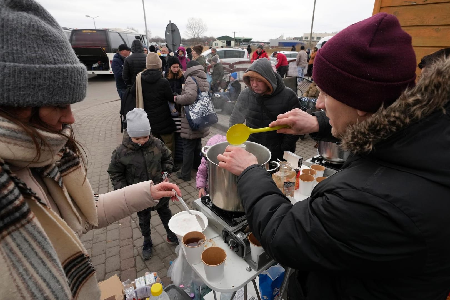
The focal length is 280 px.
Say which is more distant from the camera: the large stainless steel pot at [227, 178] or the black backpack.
the black backpack
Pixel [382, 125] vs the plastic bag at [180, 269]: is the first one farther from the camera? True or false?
false
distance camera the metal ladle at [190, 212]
52 inches
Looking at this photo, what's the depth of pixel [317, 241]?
30 inches
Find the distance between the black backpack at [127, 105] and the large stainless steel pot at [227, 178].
83 inches
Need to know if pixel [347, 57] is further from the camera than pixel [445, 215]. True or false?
true
